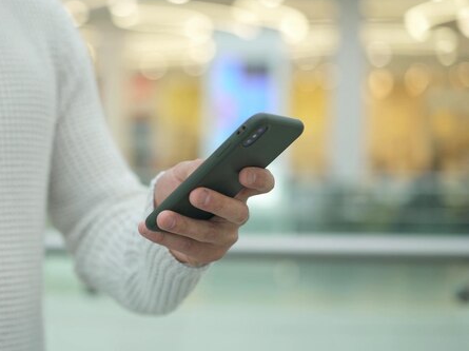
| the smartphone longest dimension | 14 cm |
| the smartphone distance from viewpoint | 96 cm |
